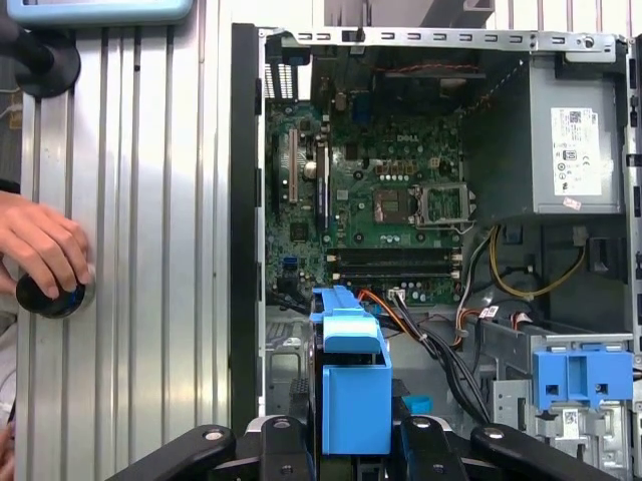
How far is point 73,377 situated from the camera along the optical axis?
1.562 feet

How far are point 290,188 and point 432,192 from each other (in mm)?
171

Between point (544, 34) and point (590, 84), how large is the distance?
63mm

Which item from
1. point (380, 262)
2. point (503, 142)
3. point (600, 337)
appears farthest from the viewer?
point (380, 262)

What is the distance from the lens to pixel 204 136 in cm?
49.4

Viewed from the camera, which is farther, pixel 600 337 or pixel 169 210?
pixel 169 210

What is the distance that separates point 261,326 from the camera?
319mm

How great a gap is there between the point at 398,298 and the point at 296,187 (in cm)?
17.1

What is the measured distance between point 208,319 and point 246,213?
0.713 ft

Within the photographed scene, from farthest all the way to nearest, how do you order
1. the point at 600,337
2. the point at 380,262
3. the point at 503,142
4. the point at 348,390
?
the point at 380,262 → the point at 503,142 → the point at 600,337 → the point at 348,390

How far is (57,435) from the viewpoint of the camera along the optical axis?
47.0cm

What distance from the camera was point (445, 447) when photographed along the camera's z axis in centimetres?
9.8

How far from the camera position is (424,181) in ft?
1.578

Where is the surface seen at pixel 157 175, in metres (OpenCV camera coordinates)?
(-0.198, -0.085, 0.490)

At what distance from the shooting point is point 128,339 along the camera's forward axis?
0.481 metres

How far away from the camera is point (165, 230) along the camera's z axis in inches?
19.26

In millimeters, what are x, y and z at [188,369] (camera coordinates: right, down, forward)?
(-158, 151, 482)

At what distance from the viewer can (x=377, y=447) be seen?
0.372 feet

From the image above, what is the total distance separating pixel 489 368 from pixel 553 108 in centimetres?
25.5

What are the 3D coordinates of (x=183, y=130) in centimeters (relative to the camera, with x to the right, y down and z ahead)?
(-16.9, -14.2, 49.4)

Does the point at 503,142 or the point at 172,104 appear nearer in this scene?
the point at 503,142

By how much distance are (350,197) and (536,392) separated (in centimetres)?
27.4

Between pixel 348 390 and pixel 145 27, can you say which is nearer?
pixel 348 390
